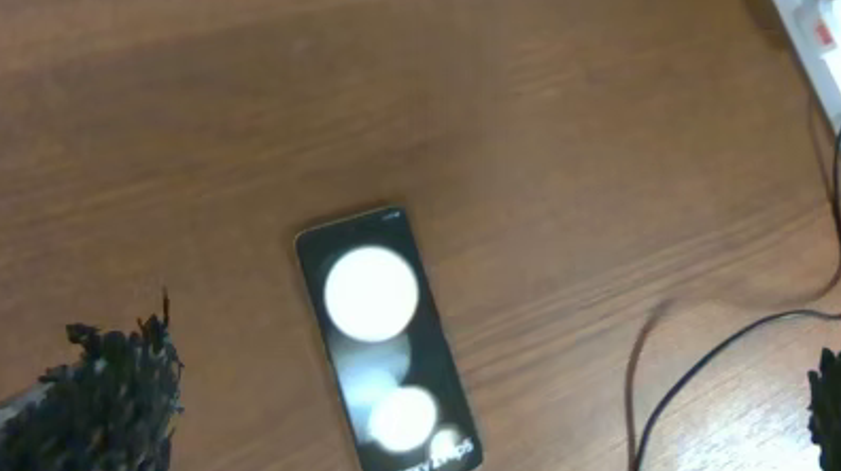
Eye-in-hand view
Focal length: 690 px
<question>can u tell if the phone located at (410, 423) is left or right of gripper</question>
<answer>left</answer>
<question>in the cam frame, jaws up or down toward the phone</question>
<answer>down</answer>
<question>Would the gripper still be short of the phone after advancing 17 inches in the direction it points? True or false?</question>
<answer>false</answer>
